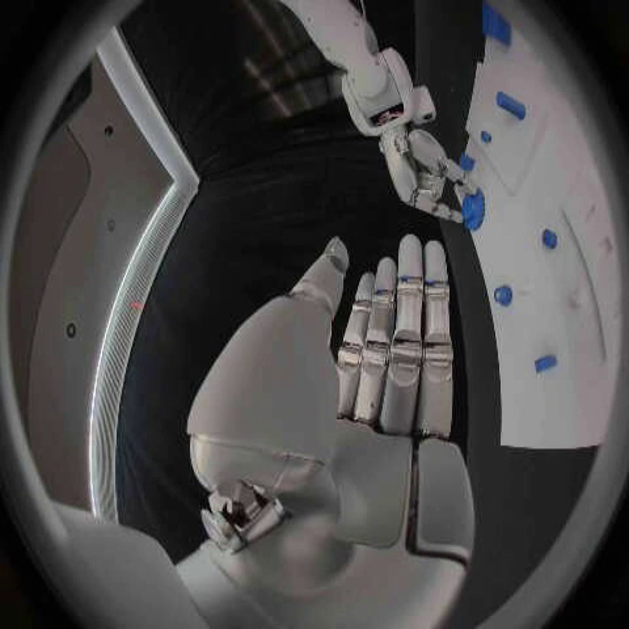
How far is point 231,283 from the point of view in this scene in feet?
2.631

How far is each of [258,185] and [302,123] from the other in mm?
562

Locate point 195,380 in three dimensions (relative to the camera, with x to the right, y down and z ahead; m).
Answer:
(-0.544, 0.237, 0.651)

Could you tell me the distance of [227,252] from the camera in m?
0.882

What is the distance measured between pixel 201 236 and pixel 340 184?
923 mm

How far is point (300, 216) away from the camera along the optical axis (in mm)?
884

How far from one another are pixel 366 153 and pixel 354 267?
2.679 ft

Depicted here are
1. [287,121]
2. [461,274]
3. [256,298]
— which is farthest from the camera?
[287,121]

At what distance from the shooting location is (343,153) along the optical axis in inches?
41.26

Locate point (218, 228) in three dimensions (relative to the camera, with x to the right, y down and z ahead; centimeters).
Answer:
(-64.0, -43.6, 97.2)

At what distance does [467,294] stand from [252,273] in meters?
0.816

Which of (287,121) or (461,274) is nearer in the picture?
(461,274)

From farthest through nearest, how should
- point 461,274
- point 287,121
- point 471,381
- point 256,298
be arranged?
point 287,121 → point 256,298 → point 461,274 → point 471,381

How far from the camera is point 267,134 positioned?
44.79 inches

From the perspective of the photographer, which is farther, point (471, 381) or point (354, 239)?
point (354, 239)

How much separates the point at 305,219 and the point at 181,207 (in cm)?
107.1

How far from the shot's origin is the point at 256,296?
75.6 cm

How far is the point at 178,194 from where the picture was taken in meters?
1.011

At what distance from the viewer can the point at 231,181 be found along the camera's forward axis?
46.22 inches

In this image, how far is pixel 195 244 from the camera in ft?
3.130

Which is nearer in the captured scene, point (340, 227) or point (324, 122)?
point (340, 227)

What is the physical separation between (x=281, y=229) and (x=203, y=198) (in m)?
0.898

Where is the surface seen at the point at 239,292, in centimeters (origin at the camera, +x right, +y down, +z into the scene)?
(-37.2, -8.0, 77.7)
